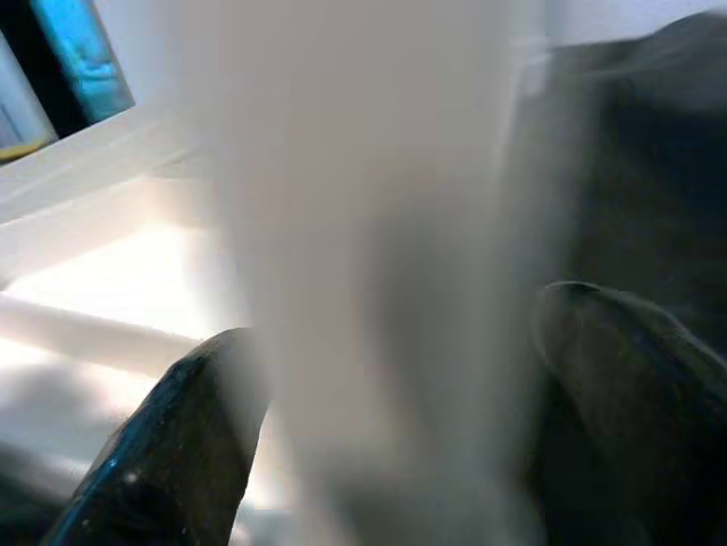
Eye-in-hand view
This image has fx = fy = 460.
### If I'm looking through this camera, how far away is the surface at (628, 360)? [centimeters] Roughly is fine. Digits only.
7

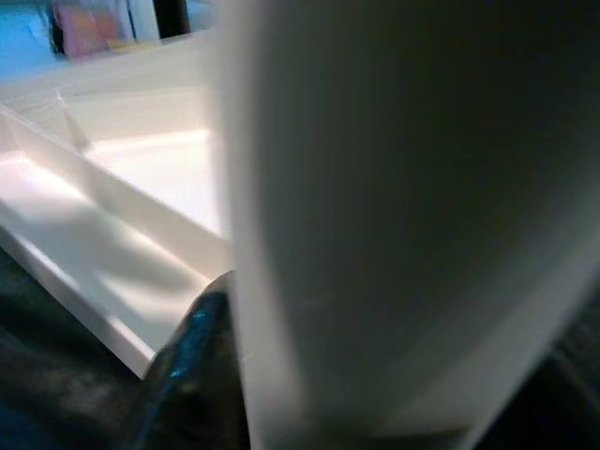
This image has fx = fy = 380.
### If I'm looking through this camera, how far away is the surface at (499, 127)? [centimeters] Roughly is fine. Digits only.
8

